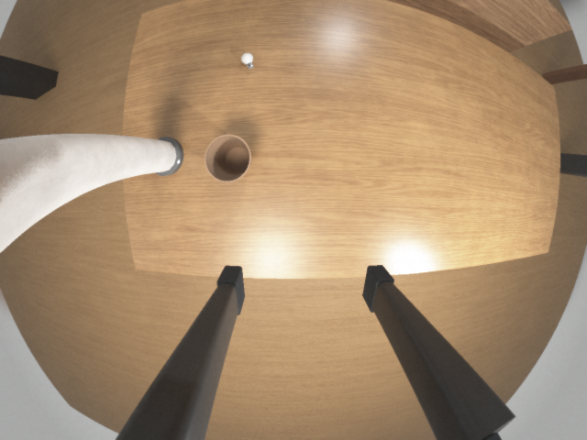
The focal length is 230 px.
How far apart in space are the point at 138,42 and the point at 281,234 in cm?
65.3

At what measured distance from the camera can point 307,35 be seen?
1.341 feet

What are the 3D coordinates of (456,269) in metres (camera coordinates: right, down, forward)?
(1.082, 0.332, 1.240)

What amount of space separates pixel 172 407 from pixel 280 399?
2.01 m

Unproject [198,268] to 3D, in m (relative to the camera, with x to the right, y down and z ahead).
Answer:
(-0.234, 0.119, 0.526)

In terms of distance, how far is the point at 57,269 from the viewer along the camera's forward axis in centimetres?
119.2

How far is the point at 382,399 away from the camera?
1.53 m

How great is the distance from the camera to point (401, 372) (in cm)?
144.3

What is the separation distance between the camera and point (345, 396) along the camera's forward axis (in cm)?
148.3

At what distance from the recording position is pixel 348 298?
1251mm

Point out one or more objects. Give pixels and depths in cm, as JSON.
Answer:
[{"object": "bulb", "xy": [248, 60], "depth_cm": 40.2}, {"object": "cup", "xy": [227, 159], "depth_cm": 46.8}]

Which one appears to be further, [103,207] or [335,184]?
[103,207]

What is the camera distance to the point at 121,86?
0.94m

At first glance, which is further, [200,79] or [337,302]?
[337,302]

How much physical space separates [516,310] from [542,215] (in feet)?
5.86

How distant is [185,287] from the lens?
121.7cm

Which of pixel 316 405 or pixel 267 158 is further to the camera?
pixel 316 405

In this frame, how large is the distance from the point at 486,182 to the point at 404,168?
29.9 cm
